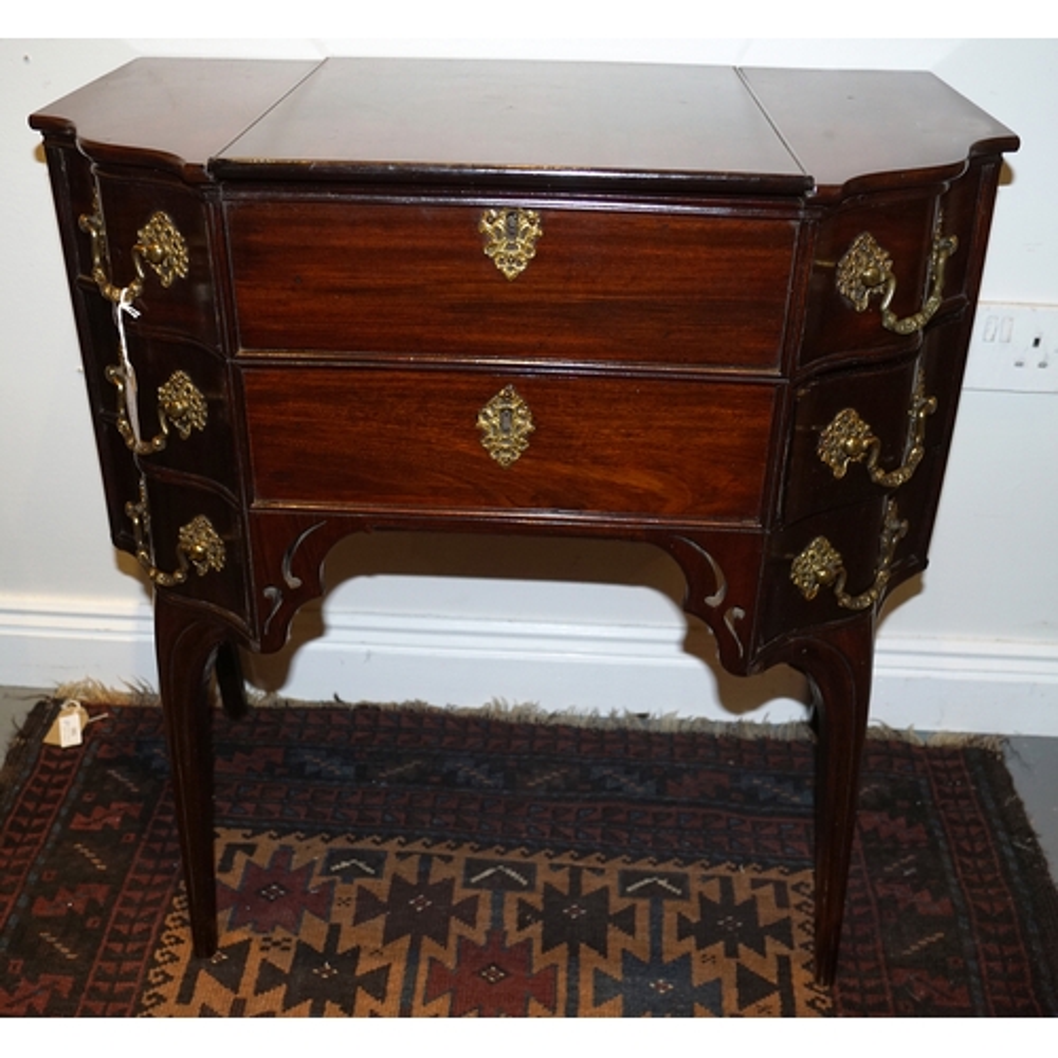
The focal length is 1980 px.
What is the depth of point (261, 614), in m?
1.796
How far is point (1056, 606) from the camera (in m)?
2.332
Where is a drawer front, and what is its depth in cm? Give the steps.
Pixel: (523, 312)
Edge pixels: (235, 274), (786, 295)
Apparent span = sqrt((786 - 235)**2 + (295 - 274)**2) = 551 px
Real span ~ 45.4 cm
Depth = focal length * real span / apparent span = 1980 * 45.4 / 551 = 163.1 cm
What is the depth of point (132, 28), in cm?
203.7
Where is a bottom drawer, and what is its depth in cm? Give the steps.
Pixel: (519, 434)
Edge pixels: (248, 426), (764, 451)
Apparent span = sqrt((764 - 248)**2 + (451 - 426)**2) = 517 px
Real span ~ 44.3 cm
Depth = focal length * real span / apparent span = 1980 * 44.3 / 517 = 169.7 cm
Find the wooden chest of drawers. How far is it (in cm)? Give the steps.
Pixel: (523, 348)
Edge pixels: (83, 331), (963, 356)
Apparent span = sqrt((963 - 83)**2 + (356 - 331)**2) = 880 px
Real span ~ 75.0 cm
Depth = focal length * real span / apparent span = 1980 * 75.0 / 880 = 168.8 cm
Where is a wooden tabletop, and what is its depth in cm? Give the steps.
Pixel: (530, 125)
Edge pixels: (39, 117), (1012, 134)
Apparent span = sqrt((1012 - 39)**2 + (134 - 117)**2) = 973 px
Real span ~ 84.1 cm
Depth = focal length * real span / apparent span = 1980 * 84.1 / 973 = 171.1 cm
